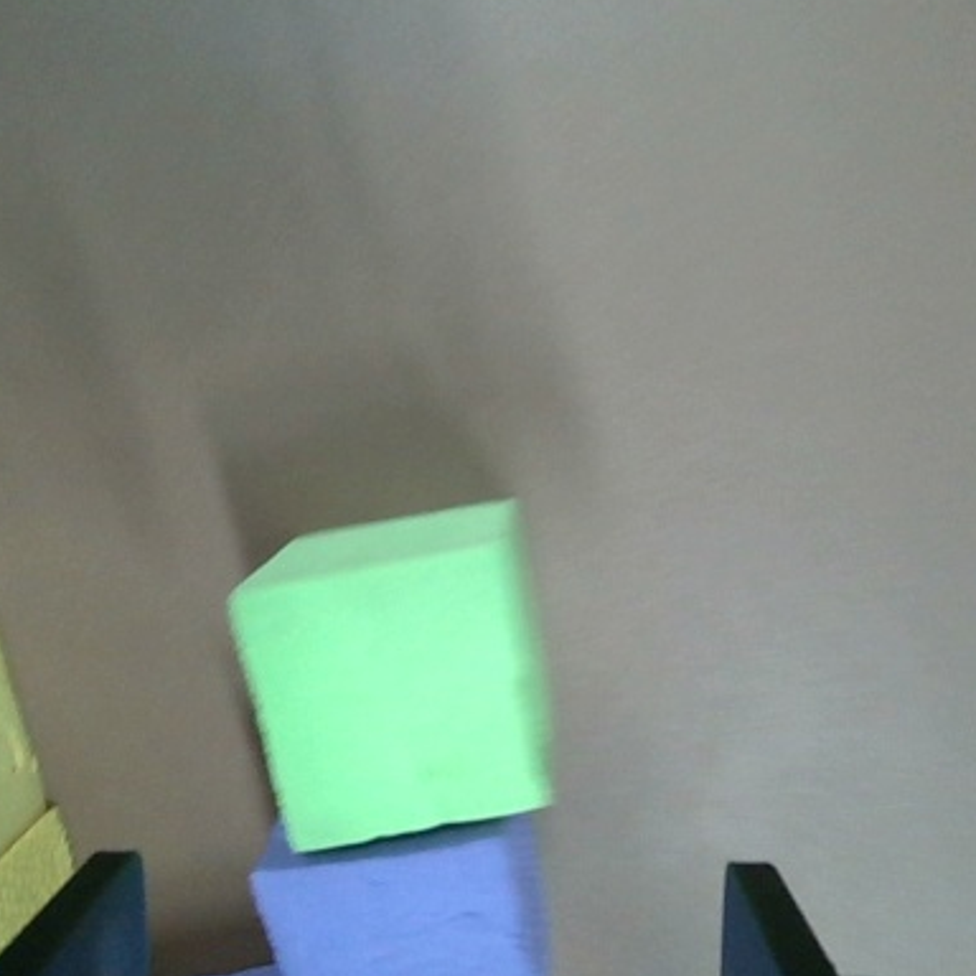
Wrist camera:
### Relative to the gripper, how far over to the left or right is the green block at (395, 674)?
Just about 1.1 centimetres to the left.

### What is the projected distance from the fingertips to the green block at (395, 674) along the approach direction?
The green block at (395, 674) is 3.9 centimetres ahead.

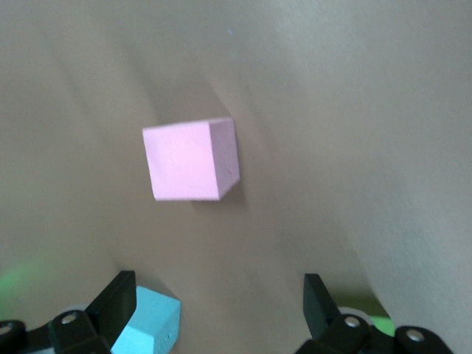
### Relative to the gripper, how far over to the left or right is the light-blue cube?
Just about 8.5 centimetres to the left.

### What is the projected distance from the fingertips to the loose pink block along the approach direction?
The loose pink block is 6.9 centimetres ahead.

